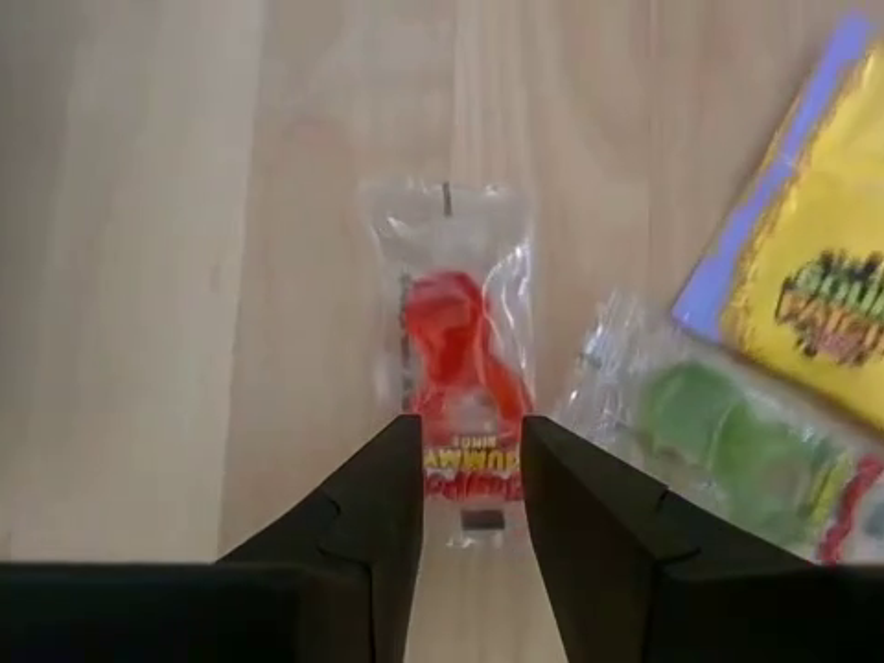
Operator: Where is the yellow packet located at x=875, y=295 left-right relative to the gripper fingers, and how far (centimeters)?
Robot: Right 8.2 cm
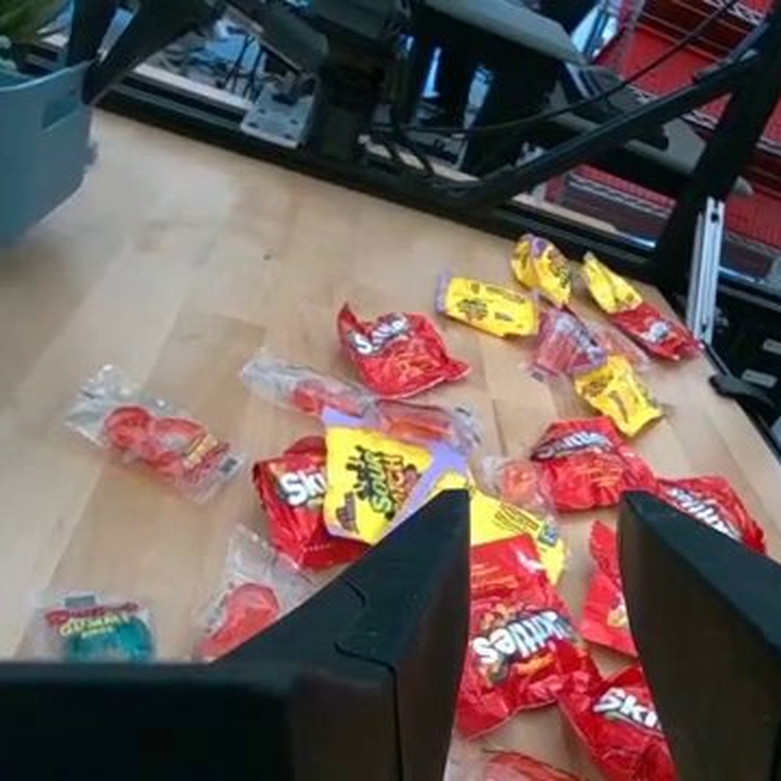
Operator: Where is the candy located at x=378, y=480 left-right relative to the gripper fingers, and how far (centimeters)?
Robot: Left 6.2 cm
